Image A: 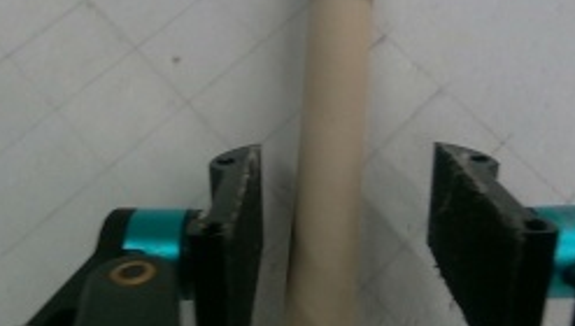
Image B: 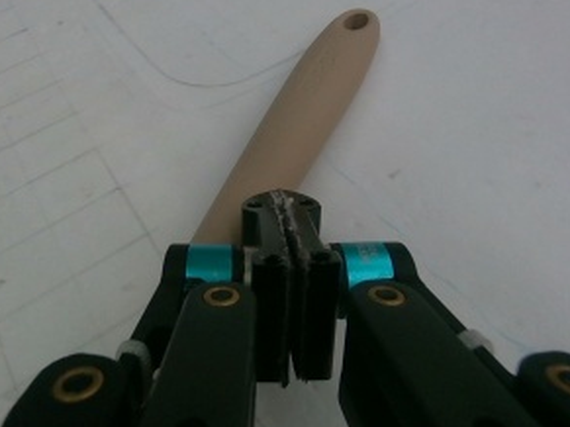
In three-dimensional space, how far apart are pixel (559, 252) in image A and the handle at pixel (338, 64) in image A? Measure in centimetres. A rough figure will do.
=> ~6cm.
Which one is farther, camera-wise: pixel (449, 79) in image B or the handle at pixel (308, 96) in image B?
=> Pixel (449, 79) in image B.
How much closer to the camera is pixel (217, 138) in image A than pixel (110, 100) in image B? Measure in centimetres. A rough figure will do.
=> 3cm.
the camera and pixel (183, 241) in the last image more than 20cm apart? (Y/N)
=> N.
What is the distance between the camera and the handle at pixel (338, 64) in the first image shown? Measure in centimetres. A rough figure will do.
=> ~12cm.
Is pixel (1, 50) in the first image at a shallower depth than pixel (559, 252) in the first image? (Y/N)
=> N.
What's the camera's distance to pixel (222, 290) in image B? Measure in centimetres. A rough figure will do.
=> ~7cm.
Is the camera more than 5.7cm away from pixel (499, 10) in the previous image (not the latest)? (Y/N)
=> Y.
